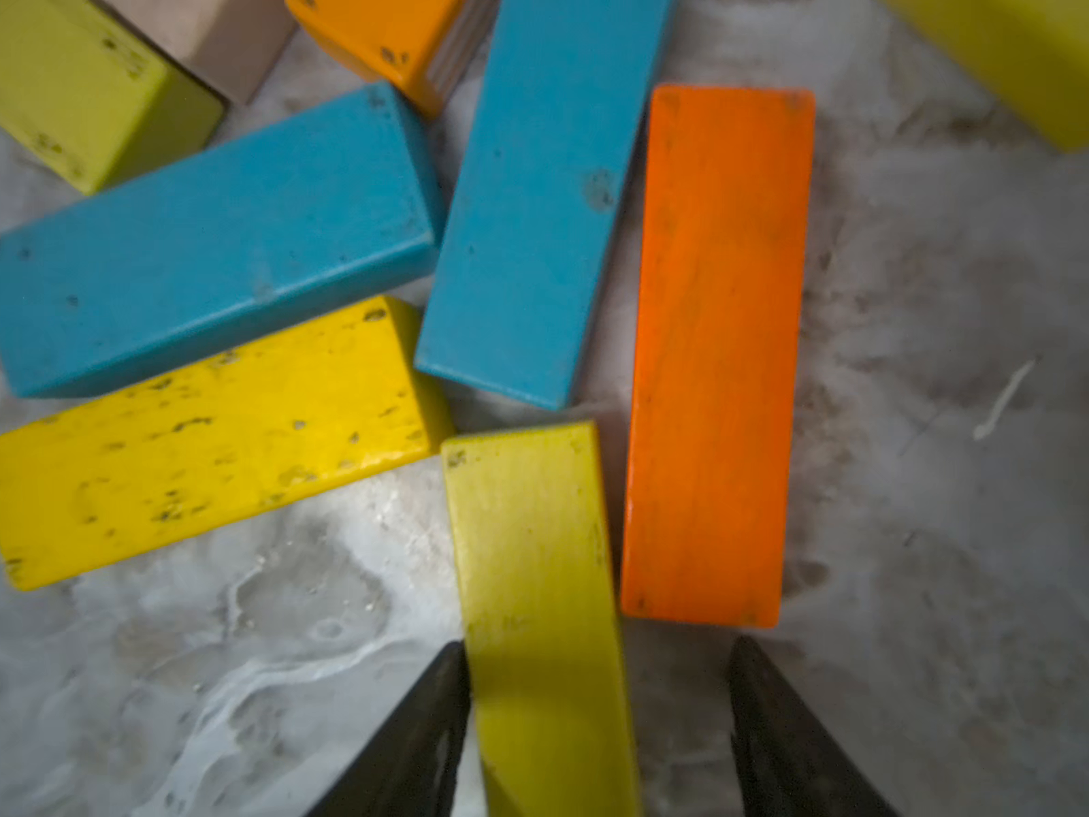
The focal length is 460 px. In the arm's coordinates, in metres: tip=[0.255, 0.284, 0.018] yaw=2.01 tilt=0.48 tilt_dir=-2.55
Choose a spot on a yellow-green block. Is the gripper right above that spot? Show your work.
Yellow-green block: at (544, 600)
Spot straight below the gripper: (604, 666)
Error right in the image ≈ -0.010 m
Error up in the image ≈ 0.016 m
Image right, in the arm's axes = (cos(yaw), sin(yaw)) = (cos(2.01), sin(2.01)) = (-0.425, 0.905)
Image up, in the arm's axes = (-sin(yaw), cos(yaw)) = (-0.905, -0.425)
Move = error right · image right + error up · image up = -0.010 · (-0.425, 0.905) + 0.016 · (-0.905, -0.425) = (-0.010, -0.016) m
Target = tip + move = (0.255, 0.284) + (-0.010, -0.016) = (0.245, 0.268) m
Length of the move = √((-0.010)² + (-0.016)²) = 0.019 m
Lined up (within 0.02 m)? 0.019 < 0.02, so yes
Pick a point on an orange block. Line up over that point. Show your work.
Orange block: at (717, 353)
Spot straight below the gripper: (604, 666)
Error right in the image ≈ 0.021 m
Error up in the image ≈ 0.060 m
Image right, in the arm's axes = (cos(yaw), sin(yaw)) = (cos(2.01), sin(2.01)) = (-0.425, 0.905)
Image up, in the arm's axes = (-sin(yaw), cos(yaw)) = (-0.905, -0.425)
Move = error right · image right + error up · image up = 0.021 · (-0.425, 0.905) + 0.060 · (-0.905, -0.425) = (-0.063, -0.006) m
Target = tip + move = (0.255, 0.284) + (-0.063, -0.006) = (0.192, 0.278) m
Length of the move = √((-0.063)² + (-0.006)²) = 0.063 m
Lined up already (within 0.02 m)? 0.063 ≥ 0.02, so no
